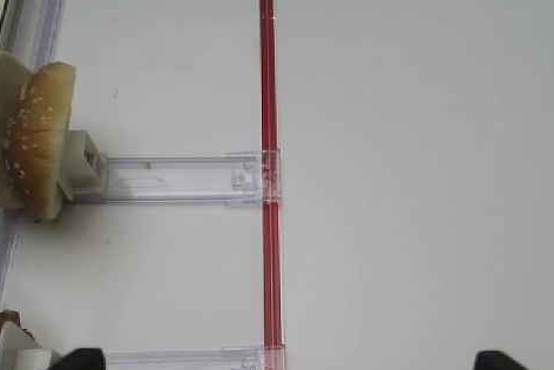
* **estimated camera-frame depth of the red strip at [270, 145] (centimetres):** 39.3
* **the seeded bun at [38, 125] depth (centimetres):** 29.5
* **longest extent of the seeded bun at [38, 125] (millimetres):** 80
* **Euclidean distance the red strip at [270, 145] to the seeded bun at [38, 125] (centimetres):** 15.1
